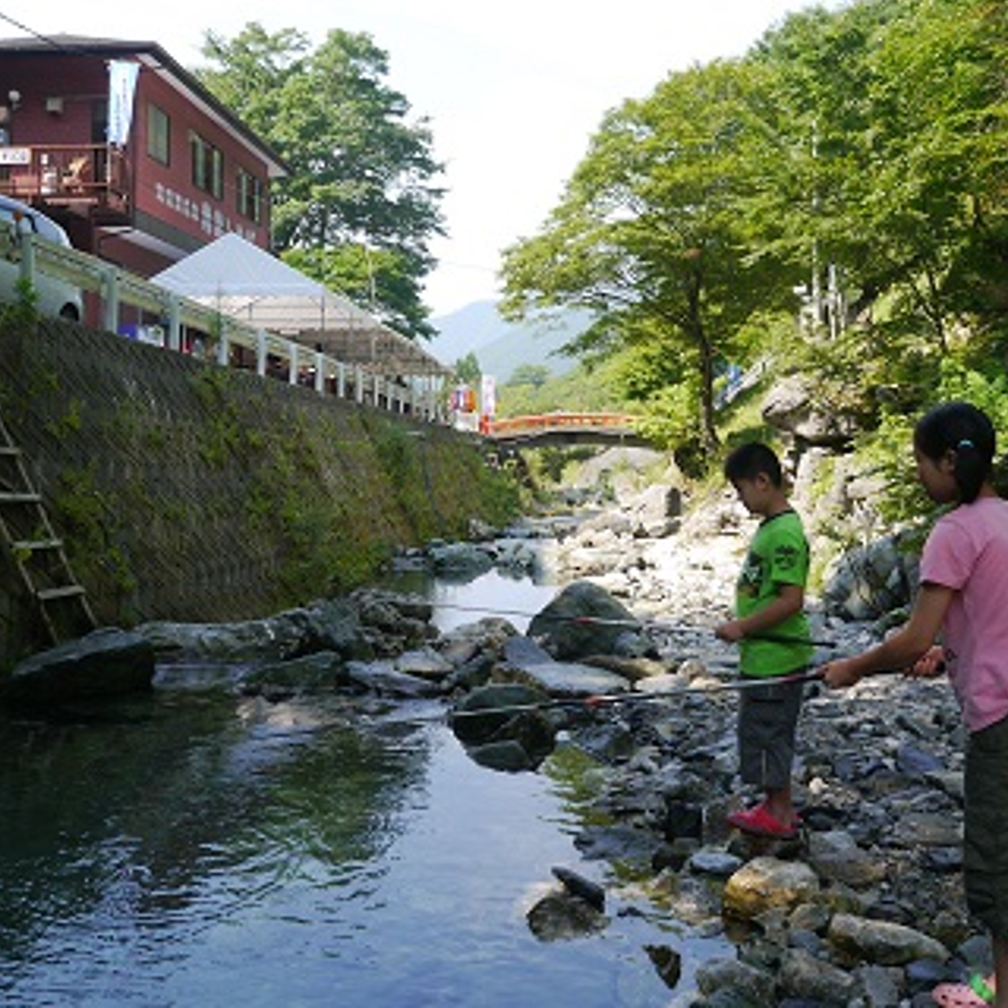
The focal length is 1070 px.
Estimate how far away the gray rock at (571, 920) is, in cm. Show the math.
Endpoints: (526, 924), (603, 916)
Physical size ≈ 35.9 cm
Size in the image = √((603 - 526)² + (924 - 916)²) = 77 px
Distance from the camera = focal length · physical size / size in the image = 1070 · 35.9 / 77 = 498.9 cm
